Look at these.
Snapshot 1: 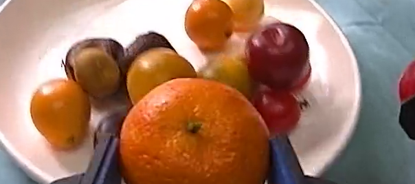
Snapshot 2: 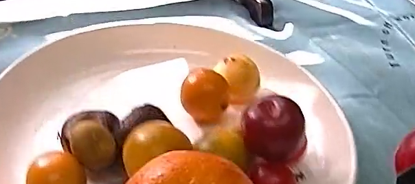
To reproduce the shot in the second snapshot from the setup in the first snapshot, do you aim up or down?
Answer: up
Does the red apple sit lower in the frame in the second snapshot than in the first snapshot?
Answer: yes
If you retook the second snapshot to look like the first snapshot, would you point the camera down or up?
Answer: down
